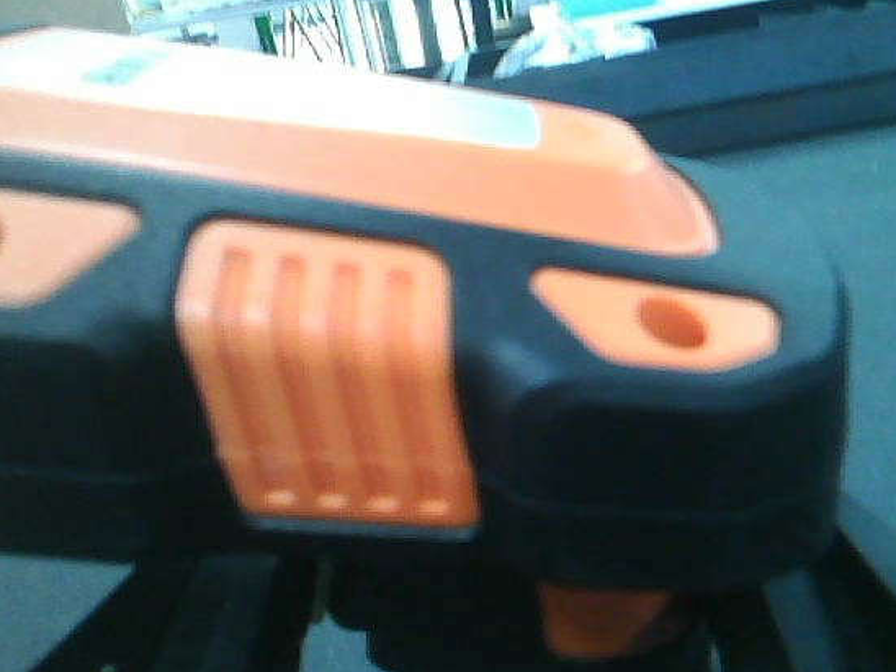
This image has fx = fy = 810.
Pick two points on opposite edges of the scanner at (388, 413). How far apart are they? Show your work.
Physical span ≈ 6.6 cm
Endpoints: (354, 625), (442, 87)
Span in the image = √((442 - 354)² + (625 - 87)²) = 545 px
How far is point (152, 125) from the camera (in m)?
0.071
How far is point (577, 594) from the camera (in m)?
0.086
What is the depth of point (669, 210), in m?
0.077
